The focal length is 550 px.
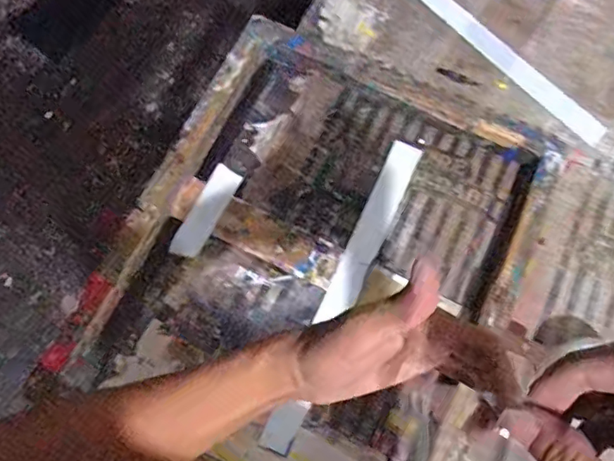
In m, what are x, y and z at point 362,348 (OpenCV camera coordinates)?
(0.032, 0.069, 0.320)

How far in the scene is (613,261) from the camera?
2.303ft

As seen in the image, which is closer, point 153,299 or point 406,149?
point 153,299

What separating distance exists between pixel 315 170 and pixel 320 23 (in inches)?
9.06

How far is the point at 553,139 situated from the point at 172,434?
0.61 meters

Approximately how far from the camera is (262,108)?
75.2 centimetres

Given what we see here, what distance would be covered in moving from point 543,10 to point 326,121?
0.38m

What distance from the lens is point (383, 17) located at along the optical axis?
798 mm

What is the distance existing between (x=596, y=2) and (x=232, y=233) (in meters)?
0.66

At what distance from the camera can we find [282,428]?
63.0 centimetres

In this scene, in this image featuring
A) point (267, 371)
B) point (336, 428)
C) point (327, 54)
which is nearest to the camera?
point (267, 371)

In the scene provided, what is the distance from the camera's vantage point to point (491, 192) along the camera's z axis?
0.73 m

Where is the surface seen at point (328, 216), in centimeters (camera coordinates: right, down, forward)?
(2.8, -1.8, 71.3)

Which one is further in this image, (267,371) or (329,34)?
(329,34)

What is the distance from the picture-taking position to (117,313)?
0.65 metres

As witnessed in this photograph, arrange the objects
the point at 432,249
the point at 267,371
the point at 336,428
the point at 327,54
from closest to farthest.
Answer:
the point at 267,371
the point at 336,428
the point at 432,249
the point at 327,54

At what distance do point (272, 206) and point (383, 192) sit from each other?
0.15m

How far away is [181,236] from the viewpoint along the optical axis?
2.277 ft

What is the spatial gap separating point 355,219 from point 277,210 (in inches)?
4.03

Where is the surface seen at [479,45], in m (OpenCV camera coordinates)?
(0.250, -0.268, 0.793)

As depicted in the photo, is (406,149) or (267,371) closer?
(267,371)

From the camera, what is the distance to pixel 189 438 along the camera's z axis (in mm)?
344

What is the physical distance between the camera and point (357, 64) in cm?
73.9
